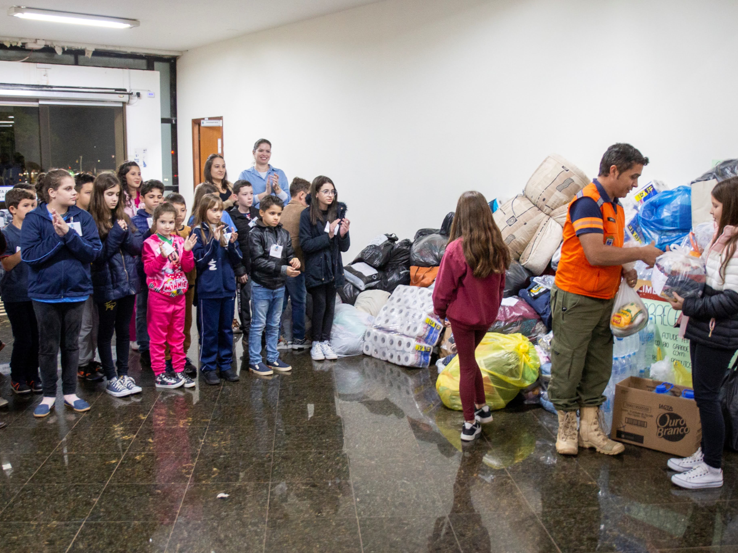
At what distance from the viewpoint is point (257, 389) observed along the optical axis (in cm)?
447

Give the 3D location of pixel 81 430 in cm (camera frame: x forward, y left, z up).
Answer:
(374, 167, -90)

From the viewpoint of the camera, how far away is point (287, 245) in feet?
15.8

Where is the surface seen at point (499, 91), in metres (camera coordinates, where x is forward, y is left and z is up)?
(5.93, -1.19, 1.70)

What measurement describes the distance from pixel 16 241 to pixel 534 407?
3496 mm

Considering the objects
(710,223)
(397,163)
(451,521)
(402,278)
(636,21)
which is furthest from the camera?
(397,163)

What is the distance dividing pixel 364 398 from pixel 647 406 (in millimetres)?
1756

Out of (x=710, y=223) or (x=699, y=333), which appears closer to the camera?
(x=699, y=333)

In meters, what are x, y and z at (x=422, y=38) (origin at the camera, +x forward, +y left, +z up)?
(6.65, -0.55, 2.45)

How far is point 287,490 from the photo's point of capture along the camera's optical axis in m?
3.04

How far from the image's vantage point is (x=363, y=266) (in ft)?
20.4

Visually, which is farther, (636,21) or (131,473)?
(636,21)

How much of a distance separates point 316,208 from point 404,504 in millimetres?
2711

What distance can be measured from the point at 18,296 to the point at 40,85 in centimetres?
704

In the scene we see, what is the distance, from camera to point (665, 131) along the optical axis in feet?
15.4

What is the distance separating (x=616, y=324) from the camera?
3201 millimetres

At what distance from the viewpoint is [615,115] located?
5030mm

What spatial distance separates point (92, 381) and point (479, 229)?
3.00 m

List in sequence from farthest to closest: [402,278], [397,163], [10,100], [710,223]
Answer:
[10,100] → [397,163] → [402,278] → [710,223]

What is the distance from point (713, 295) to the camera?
9.66 ft

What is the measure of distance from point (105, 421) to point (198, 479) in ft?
3.42

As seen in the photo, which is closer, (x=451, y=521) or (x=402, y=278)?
(x=451, y=521)

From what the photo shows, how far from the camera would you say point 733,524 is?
9.09ft
